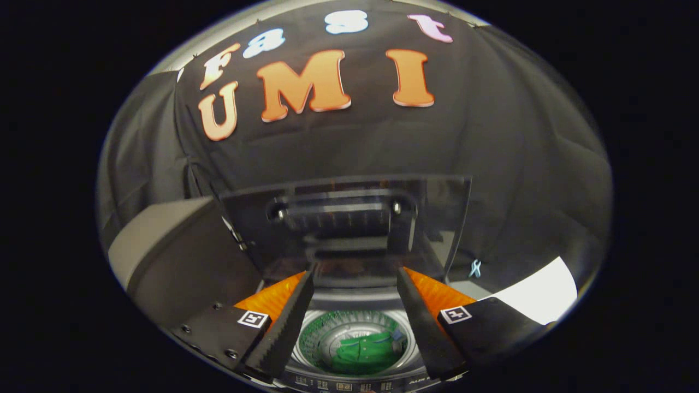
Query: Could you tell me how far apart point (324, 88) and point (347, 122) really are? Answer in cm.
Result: 19 cm
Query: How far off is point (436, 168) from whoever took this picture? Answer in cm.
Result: 69 cm
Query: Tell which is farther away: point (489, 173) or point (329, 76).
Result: Point (489, 173)
